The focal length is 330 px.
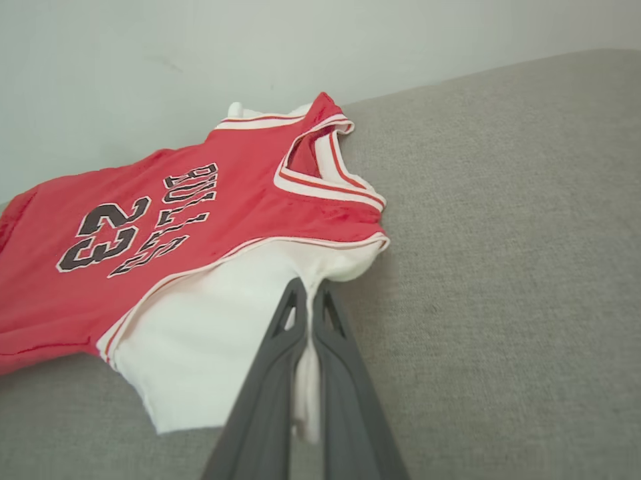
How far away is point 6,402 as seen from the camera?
0.227 meters

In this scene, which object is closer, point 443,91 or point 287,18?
point 443,91

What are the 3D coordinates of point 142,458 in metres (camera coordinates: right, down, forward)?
(-0.099, 0.122, 0.178)

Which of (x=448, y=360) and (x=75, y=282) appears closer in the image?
(x=448, y=360)

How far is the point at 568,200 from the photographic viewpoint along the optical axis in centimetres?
21.2

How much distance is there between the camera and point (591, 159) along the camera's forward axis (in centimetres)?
23.3

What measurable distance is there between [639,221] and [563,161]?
0.066 metres

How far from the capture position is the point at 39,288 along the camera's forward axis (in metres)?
0.266

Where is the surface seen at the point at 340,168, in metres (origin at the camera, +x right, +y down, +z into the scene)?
(0.017, -0.060, 0.275)

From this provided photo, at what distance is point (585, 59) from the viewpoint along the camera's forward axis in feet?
1.123

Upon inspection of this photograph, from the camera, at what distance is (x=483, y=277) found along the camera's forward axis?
0.625 ft

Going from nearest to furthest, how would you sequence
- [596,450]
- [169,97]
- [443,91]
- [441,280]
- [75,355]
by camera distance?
[596,450] → [441,280] → [75,355] → [443,91] → [169,97]

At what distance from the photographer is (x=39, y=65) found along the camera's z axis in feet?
1.808

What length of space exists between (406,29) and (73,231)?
0.521 m

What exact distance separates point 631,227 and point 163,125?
2.265ft

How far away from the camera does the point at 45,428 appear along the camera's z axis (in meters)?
0.203

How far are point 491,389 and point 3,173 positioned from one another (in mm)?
1048

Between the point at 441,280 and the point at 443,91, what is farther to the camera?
the point at 443,91

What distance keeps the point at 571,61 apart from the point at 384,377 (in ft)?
1.290

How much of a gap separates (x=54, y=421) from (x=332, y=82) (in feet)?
1.837

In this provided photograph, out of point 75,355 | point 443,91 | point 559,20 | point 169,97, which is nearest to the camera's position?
point 75,355

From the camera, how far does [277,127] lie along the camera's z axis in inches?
14.54

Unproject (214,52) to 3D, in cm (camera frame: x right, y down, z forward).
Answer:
(-17.5, -31.0, 52.9)
